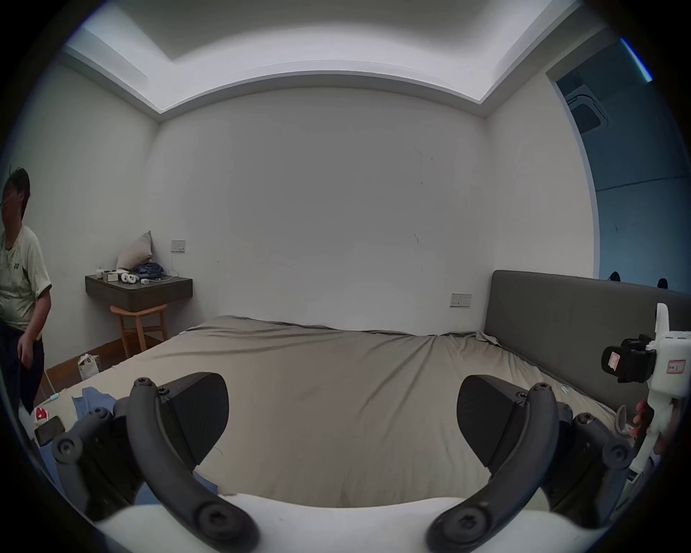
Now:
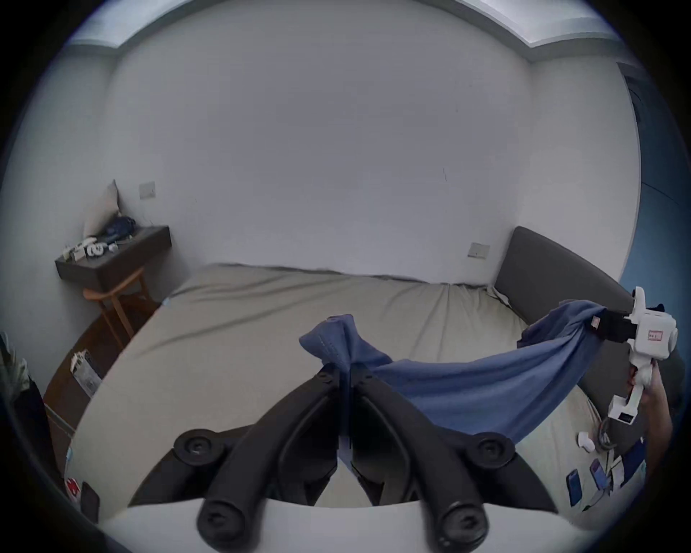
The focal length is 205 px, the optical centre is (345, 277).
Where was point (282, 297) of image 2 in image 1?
[279, 341]
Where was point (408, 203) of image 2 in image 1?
[387, 265]
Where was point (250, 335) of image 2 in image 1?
[247, 360]
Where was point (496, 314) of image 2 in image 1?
[482, 352]
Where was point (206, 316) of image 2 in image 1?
[214, 345]
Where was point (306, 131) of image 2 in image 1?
[303, 212]
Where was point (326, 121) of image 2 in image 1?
[318, 204]
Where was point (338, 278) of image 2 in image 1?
[330, 332]
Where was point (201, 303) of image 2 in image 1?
[211, 337]
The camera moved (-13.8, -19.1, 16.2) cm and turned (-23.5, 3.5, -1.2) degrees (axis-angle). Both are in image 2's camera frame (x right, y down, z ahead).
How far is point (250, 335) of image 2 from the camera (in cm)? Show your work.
Same point in image 1: (247, 360)
Lens distortion: too large to triangulate
Depth by eye ≈ 67.1 cm
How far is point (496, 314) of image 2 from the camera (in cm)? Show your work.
Same point in image 1: (482, 352)
Lens distortion: too large to triangulate
Depth by eye ≈ 98.1 cm
